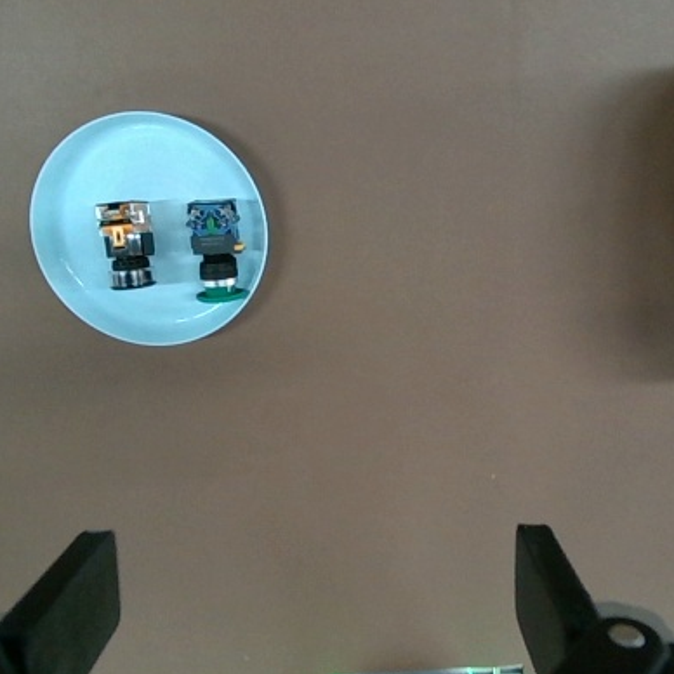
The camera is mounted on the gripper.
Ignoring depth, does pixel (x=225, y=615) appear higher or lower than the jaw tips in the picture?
Lower
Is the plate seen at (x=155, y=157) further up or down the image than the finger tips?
Up
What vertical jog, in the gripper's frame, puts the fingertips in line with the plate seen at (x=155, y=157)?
13.0 centimetres up
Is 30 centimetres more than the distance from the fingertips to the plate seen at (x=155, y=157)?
Nope
